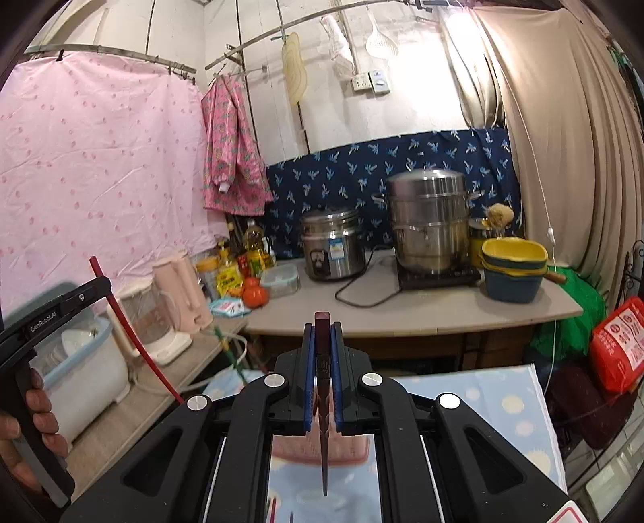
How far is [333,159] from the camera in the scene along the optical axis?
1.050m

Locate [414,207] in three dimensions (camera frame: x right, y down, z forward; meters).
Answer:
(0.270, -0.189, 0.694)

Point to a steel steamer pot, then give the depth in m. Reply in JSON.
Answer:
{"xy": [429, 221], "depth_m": 0.687}

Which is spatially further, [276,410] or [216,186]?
[216,186]

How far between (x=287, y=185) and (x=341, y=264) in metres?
0.521

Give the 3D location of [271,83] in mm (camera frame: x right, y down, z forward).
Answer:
(-289, -1023, 1063)

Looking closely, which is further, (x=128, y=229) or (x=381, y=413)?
(x=128, y=229)

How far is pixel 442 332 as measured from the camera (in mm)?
574

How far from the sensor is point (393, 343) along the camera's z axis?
28.81 inches

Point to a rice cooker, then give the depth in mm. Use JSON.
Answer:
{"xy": [332, 246], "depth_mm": 903}

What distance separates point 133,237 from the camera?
715 millimetres

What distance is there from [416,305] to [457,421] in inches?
27.16

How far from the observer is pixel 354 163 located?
103.1 cm

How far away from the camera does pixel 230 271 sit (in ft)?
3.096

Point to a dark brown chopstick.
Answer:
(323, 362)

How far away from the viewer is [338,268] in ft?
3.061

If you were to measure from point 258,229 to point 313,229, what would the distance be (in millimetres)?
283

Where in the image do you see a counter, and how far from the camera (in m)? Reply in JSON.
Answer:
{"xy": [403, 318], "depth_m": 0.650}

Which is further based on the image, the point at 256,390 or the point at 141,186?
the point at 141,186

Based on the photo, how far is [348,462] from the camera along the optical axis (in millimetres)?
312

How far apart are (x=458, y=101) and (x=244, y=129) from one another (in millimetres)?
1046
